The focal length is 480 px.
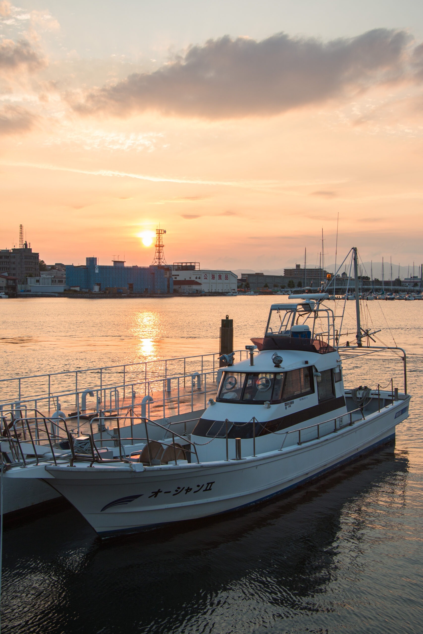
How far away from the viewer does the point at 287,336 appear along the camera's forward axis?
1434 centimetres

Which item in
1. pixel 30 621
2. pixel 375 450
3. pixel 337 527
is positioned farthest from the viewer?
pixel 375 450

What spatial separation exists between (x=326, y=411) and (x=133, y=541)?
21.5 ft

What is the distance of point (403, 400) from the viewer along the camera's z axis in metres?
18.2

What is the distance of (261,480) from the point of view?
38.6ft

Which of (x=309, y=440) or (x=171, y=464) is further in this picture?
(x=309, y=440)

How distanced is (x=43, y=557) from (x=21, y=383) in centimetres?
2282

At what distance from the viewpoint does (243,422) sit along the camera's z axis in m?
12.0

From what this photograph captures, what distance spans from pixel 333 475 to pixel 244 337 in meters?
41.5

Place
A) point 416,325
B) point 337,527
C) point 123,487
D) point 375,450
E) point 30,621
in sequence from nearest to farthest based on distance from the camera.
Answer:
point 30,621, point 123,487, point 337,527, point 375,450, point 416,325

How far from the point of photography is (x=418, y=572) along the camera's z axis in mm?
9797

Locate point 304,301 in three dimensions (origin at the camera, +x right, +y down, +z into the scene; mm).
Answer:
(3304, -558, 17188)

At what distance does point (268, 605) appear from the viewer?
28.4ft

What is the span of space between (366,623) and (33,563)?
6564 millimetres

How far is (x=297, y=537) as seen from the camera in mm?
11125

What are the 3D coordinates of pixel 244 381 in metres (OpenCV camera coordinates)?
(0.86, 1.69, 12.72)

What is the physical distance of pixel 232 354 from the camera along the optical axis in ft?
46.9

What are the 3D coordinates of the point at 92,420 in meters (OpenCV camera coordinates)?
(-2.31, 2.01, 9.38)

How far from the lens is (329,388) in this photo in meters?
14.5

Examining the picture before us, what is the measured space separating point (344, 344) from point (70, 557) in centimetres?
4670

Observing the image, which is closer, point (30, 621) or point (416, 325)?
point (30, 621)

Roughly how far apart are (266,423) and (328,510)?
9.72 ft

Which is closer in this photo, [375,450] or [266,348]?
[266,348]
